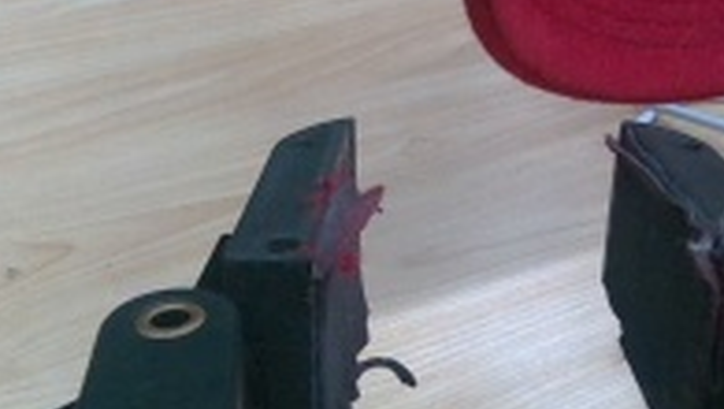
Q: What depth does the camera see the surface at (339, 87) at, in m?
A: 0.376 m
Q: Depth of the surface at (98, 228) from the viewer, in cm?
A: 30.3 cm
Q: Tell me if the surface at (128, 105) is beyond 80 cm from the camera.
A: No
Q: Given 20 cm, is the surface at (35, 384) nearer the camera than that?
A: No
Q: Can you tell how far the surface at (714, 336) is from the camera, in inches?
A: 3.0 in
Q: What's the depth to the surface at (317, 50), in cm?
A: 39.7 cm
